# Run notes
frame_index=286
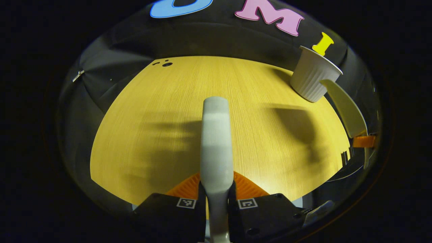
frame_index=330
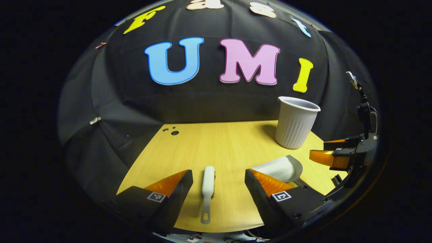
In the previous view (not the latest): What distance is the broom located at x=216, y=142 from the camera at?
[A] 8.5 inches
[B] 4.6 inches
B
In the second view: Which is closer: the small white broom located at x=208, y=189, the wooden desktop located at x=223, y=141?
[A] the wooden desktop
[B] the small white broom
B
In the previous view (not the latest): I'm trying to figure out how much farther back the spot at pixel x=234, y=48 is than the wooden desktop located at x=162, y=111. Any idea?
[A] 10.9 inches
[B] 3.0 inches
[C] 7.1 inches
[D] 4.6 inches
C
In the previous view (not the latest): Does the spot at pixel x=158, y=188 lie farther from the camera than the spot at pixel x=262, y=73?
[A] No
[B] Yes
A
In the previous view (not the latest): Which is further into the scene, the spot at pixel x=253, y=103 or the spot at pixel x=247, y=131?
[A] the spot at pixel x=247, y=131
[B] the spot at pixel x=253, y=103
B
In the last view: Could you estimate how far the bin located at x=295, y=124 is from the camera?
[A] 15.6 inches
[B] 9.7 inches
A
